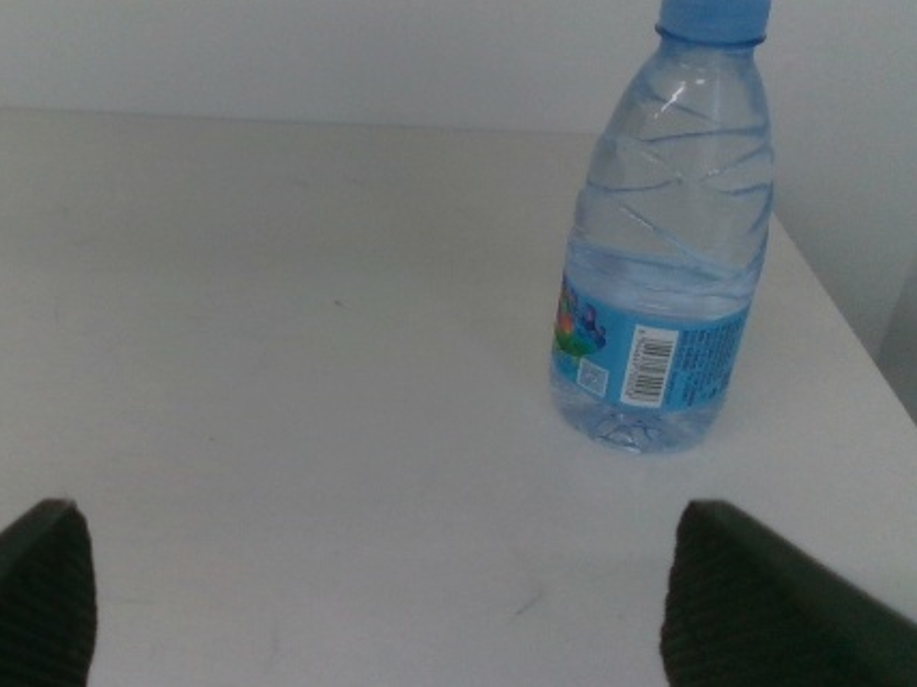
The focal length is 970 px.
Question: Which vertical rule-of-thirds line is the blue cap at [714, 11] farther from: right or left?
Answer: left

Question: Pushing the blue cap at [714, 11] rightward: does that bring it nearer the image centre?
Answer: no

